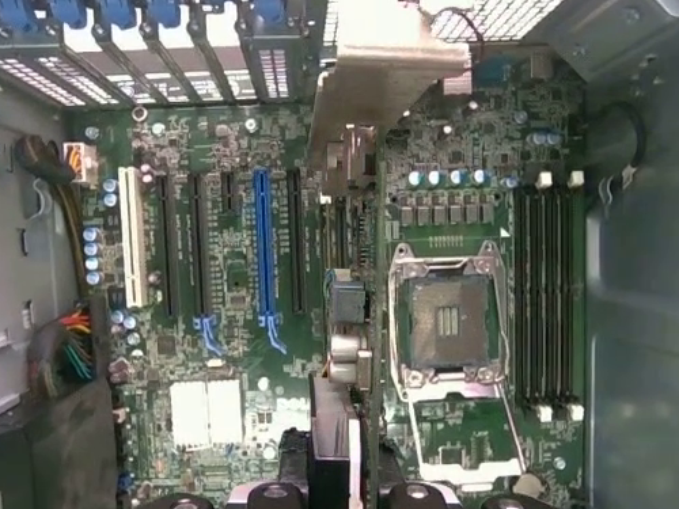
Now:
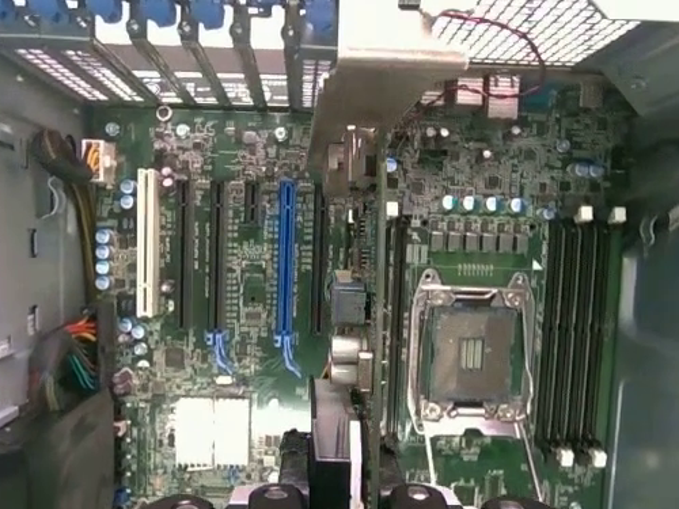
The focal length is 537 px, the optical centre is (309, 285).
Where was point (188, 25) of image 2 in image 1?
[148, 25]
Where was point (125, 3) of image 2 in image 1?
[89, 9]
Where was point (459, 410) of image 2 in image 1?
[440, 376]
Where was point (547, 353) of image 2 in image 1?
[521, 316]
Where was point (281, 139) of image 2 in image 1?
[252, 130]
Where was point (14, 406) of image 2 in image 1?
[15, 393]
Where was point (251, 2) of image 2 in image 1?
[205, 0]
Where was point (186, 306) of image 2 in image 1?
[174, 294]
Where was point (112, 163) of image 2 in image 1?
[93, 164]
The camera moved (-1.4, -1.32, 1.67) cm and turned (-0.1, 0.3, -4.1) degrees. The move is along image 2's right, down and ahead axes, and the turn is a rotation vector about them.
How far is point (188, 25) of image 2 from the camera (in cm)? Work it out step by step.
Same point in image 1: (148, 25)
Lens distortion: small
Without the rotation = (148, 25) rotated by (0.1, -0.3, 4.1) degrees = (164, 12)
Disparity in x = 164 − 188 = -24 px
Pixels from centre = 164 − 309 = -145 px
Depth = (focal length × move right − pixels from centre × move ahead) / disparity = (537 × (-1.4) − (-145) × 1.67) / (-24) = (-751.8 − (-242.15)) / (-24) = -509.65 / (-24) = 21.2 cm
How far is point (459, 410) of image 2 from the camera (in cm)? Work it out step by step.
Same point in image 1: (440, 376)
Lens distortion: small
Without the rotation = (440, 376) rotated by (0.1, -0.3, 4.1) degrees = (430, 384)
Disparity in x = 430 − 459 = -29 px
Pixels from centre = 430 − 309 = 121 px
Depth = (focal length × move right − pixels from centre × move ahead) / disparity = (537 × (-1.4) − 121 × 1.67) / (-29) = (-751.8 − 202.07) / (-29) = -953.87 / (-29) = 32.9 cm
